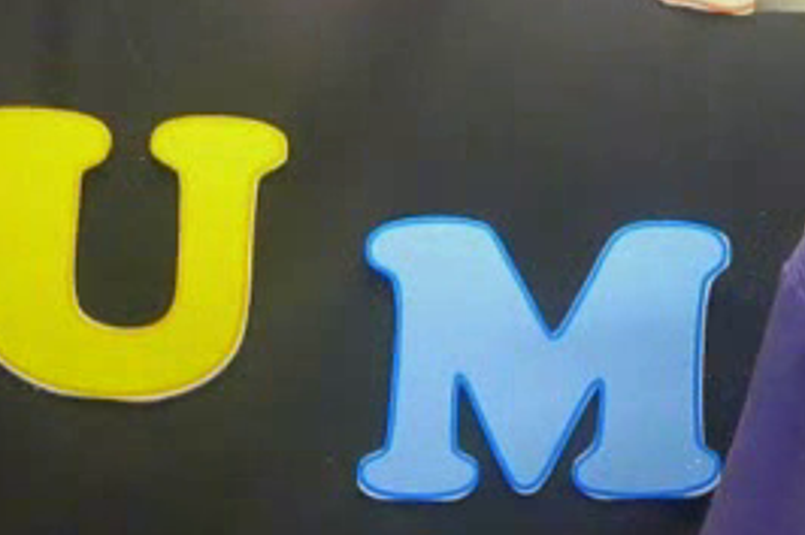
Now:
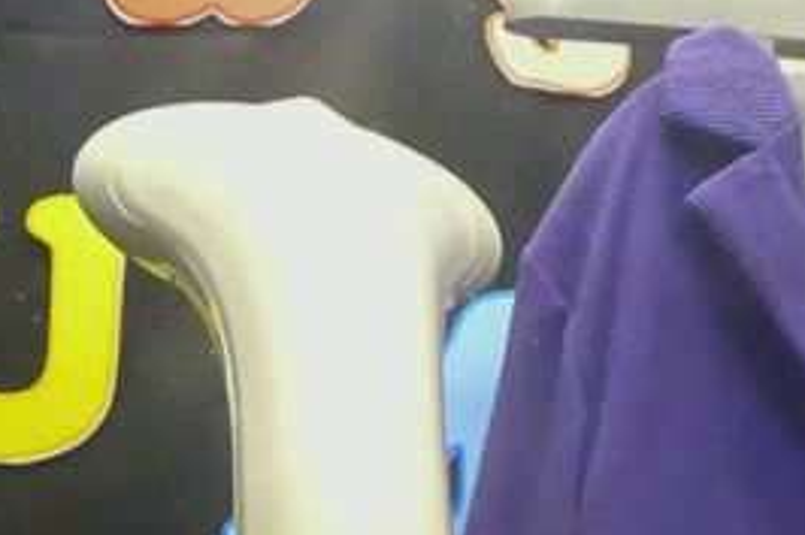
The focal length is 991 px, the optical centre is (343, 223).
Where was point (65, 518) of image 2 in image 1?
[201, 456]
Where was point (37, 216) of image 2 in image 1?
[162, 138]
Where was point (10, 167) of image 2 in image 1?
[129, 86]
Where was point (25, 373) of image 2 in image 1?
[153, 305]
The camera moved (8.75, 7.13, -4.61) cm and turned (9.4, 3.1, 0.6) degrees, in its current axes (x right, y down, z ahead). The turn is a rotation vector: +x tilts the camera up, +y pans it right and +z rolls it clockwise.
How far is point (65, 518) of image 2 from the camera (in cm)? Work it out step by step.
In image 1: (201, 456)
Lens distortion: too large to triangulate
Estimated depth ≈ 88.4 cm
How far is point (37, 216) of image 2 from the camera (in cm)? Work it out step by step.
In image 1: (162, 138)
Lens distortion: too large to triangulate
Estimated depth ≈ 94.4 cm
